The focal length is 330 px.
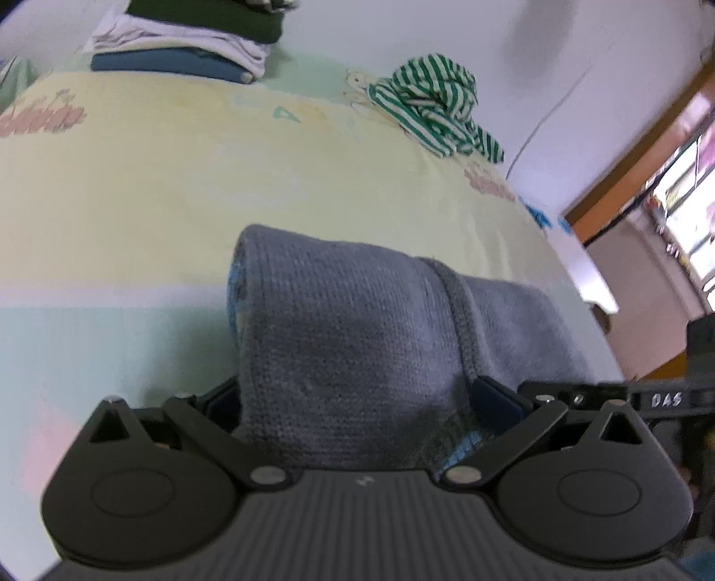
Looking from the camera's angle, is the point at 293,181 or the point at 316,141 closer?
the point at 293,181

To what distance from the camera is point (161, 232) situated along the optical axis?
175mm

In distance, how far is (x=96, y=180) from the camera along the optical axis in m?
0.165

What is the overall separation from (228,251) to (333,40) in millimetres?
564

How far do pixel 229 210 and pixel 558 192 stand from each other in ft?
4.483

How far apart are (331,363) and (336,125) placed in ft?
1.160

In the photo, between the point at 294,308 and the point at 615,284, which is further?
the point at 615,284

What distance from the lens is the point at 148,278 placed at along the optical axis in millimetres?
155

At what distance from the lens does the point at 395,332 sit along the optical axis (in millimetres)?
134

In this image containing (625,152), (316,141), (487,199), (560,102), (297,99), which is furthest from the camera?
(625,152)

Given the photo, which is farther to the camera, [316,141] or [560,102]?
[560,102]

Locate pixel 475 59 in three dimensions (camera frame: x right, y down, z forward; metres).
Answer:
(0.251, -0.560, 0.601)

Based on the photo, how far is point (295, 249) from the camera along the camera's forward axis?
0.132 meters

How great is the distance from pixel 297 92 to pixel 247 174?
0.233 m

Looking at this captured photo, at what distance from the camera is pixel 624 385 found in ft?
0.474

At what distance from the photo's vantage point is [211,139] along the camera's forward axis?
0.248 m

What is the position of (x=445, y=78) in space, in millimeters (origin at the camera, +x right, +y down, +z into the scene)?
(131, -375, 468)

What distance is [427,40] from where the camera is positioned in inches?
21.38

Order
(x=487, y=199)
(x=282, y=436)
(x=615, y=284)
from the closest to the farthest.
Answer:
1. (x=282, y=436)
2. (x=487, y=199)
3. (x=615, y=284)

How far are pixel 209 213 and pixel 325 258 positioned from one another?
11.9 centimetres

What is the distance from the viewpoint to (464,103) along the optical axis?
458 millimetres

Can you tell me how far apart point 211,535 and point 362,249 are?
13.1cm

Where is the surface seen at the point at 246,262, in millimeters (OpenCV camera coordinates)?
(-46, -14, 120)
